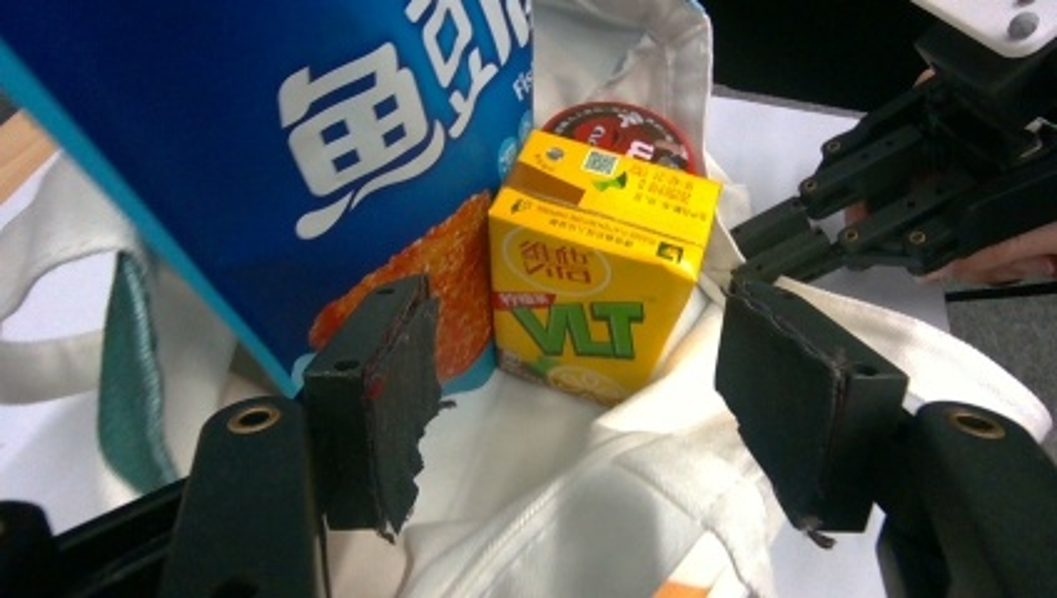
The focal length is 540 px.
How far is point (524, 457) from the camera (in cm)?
22.7
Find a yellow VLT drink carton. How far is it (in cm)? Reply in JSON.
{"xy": [597, 287], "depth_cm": 17.1}
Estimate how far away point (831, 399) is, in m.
0.072
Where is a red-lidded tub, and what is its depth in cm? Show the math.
Pixel: (624, 123)
Edge pixels: (564, 112), (692, 147)
Size in pixels = √((692 - 564)² + (147 - 112)²) = 133 px
True size ≈ 5.6 cm
Depth = focal length × true size / size in pixels = 540 × 5.6 / 133 = 22.7 cm
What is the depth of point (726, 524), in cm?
11.9
